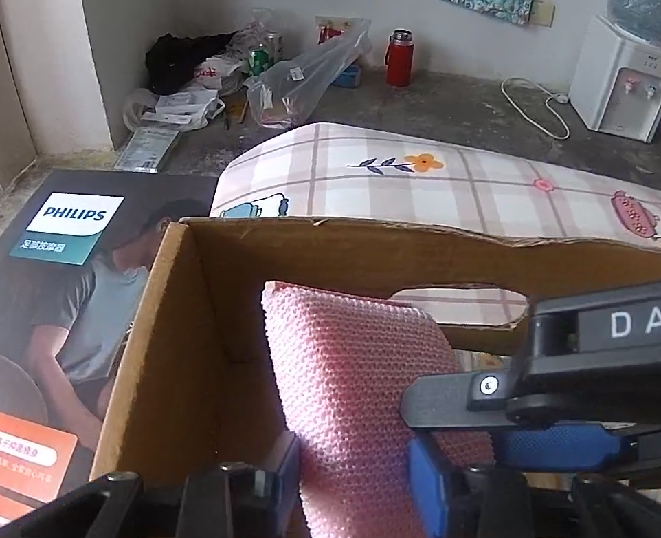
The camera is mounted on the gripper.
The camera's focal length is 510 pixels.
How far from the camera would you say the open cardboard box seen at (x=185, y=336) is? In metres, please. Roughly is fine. It's roughly 0.22 metres from the lens.
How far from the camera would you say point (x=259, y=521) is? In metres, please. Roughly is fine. It's roughly 0.09 metres from the lens.
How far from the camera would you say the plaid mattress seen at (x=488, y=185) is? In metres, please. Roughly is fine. It's roughly 0.47 metres from the lens.
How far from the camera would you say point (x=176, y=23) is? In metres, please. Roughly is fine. It's roughly 1.62 metres from the lens.
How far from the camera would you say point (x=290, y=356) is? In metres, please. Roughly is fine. It's roughly 0.15 metres from the lens.
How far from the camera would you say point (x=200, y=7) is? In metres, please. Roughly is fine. It's roughly 1.59 metres from the lens.
